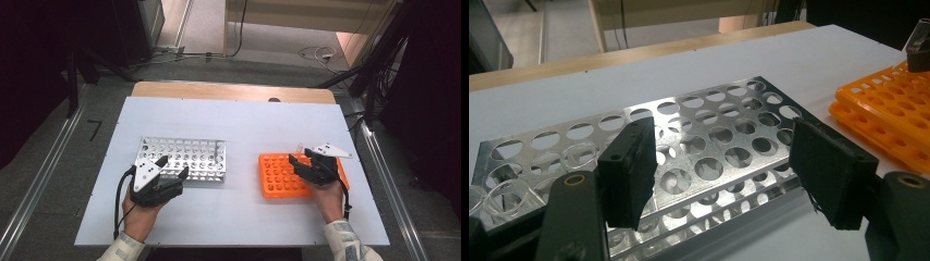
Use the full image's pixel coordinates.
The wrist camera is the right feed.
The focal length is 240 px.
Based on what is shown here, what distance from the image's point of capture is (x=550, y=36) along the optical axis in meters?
2.17

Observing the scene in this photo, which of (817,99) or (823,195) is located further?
(817,99)

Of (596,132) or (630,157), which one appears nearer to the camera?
(630,157)

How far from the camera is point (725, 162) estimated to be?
159mm

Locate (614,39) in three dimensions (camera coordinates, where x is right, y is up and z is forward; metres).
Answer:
(-0.547, 0.584, 1.509)

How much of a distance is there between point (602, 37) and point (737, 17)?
99.3cm

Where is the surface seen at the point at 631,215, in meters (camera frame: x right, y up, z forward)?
(-0.022, -0.027, 0.076)

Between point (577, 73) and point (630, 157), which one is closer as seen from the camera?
point (630, 157)

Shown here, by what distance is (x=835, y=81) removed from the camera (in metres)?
0.39

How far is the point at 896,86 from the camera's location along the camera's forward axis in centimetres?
29.0

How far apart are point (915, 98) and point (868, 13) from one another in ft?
3.42

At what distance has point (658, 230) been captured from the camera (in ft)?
0.51

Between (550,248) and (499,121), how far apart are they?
1.072 feet

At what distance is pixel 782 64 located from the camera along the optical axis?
42.4cm

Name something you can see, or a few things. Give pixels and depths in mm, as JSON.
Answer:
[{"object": "metal rack", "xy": [708, 135], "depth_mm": 177}]

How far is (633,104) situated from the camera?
0.32 meters

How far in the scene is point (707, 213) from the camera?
16.5 centimetres

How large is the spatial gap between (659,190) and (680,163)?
23mm
